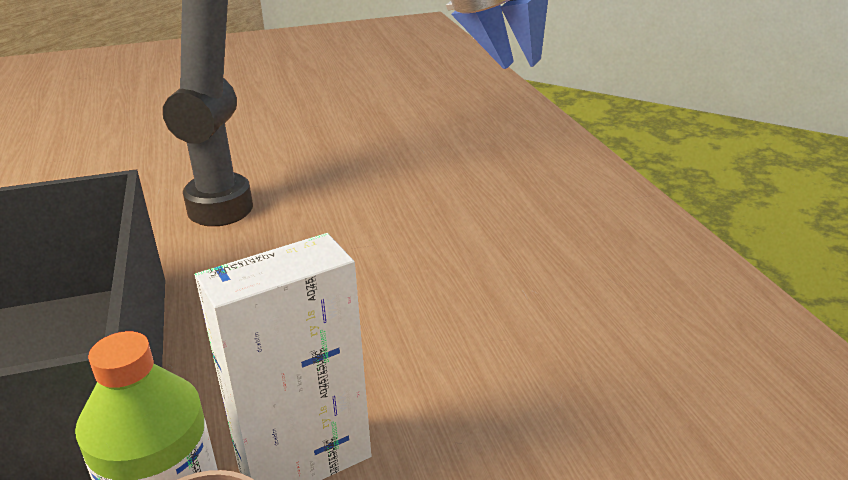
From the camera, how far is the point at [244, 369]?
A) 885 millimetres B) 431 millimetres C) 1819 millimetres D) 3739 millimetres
B
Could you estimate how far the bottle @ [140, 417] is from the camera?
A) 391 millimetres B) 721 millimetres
A
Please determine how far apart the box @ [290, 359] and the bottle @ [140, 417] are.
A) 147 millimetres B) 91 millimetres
B
